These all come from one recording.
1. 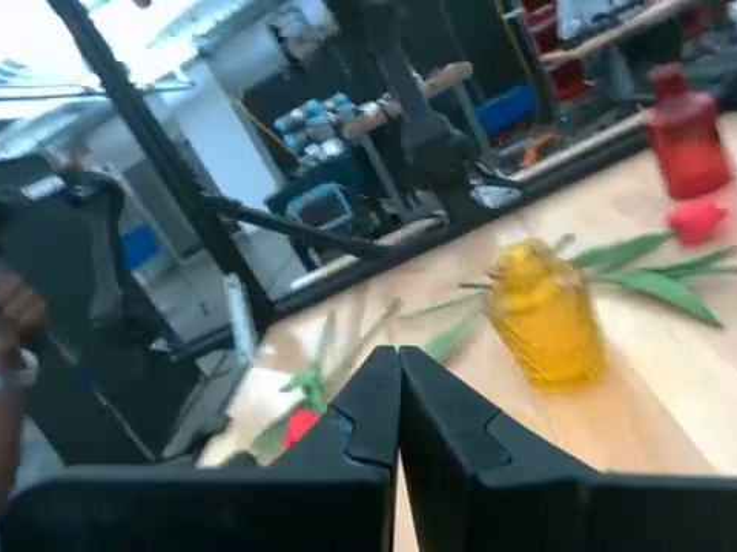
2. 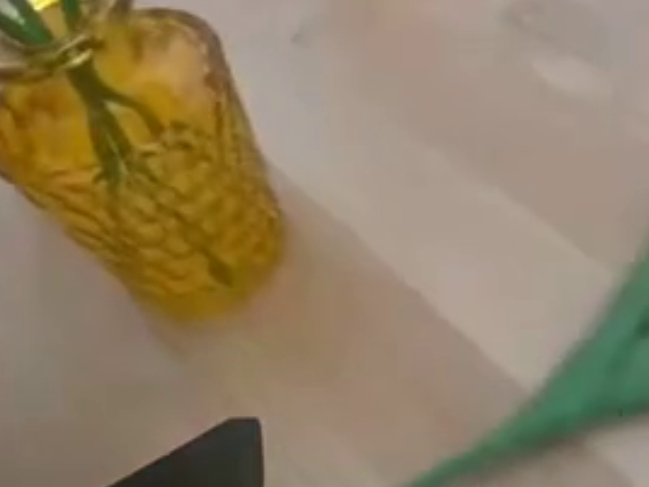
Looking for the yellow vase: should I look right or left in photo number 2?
Left
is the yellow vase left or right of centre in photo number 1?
Right
